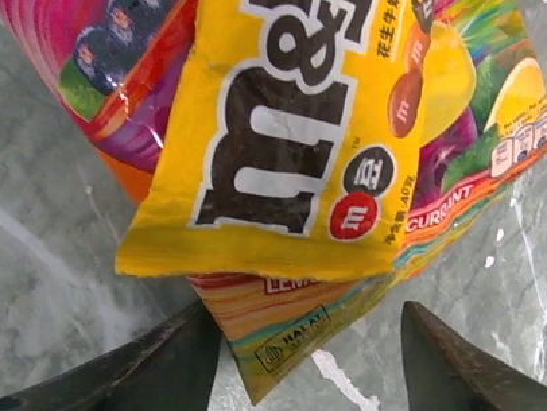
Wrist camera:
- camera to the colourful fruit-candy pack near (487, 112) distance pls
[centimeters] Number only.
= 13.8
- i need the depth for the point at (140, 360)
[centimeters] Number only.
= 10.2
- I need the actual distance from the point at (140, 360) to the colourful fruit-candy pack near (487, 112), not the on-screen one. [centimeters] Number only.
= 10.5
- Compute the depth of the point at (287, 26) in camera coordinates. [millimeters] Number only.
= 94
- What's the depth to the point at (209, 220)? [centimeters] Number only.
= 10.0
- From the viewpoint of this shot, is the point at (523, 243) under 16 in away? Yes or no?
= Yes.
